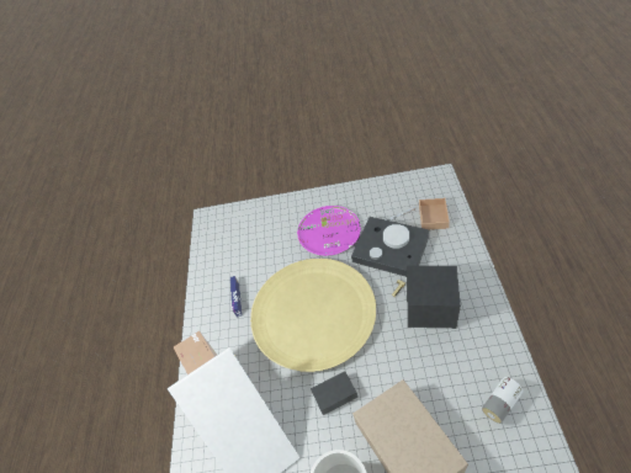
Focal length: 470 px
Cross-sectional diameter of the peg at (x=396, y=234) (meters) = 0.051 meters
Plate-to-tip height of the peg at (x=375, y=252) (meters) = 0.007 meters
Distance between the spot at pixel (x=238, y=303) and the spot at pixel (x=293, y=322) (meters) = 0.112 meters
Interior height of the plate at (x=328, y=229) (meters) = 0.008 meters
